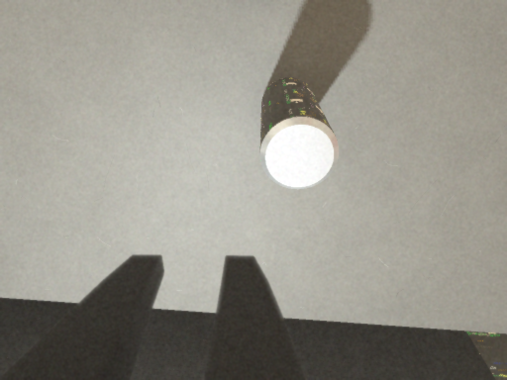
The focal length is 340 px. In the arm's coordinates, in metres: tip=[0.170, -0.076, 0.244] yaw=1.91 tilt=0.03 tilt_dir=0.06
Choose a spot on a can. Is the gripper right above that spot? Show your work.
Can: at (295, 136)
Going straight down, the gripper lands at: (244, 73)
Offset right in the picture: about 0.040 m
Offset up in the picture: about -0.014 m
Picture right, in the arm's axes = (cos(yaw), sin(yaw)) = (cos(1.91), sin(1.91)) = (-0.333, 0.943)
Picture up, in the arm's axes = (-sin(yaw), cos(yaw)) = (-0.943, -0.333)
Move = offset right * picture right + offset up * picture up = 0.040 * (-0.333, 0.943) + (-0.014) * (-0.943, -0.333) = (0.000, 0.042) m
Goal = tip + move = (0.170, -0.076) + (0.000, 0.042) = (0.170, -0.034) m
Length of the move = sqrt(0.000^2 + 0.042^2) = 0.042 m
Lined up (within 0.02 m)? 0.042 >= 0.02, so no
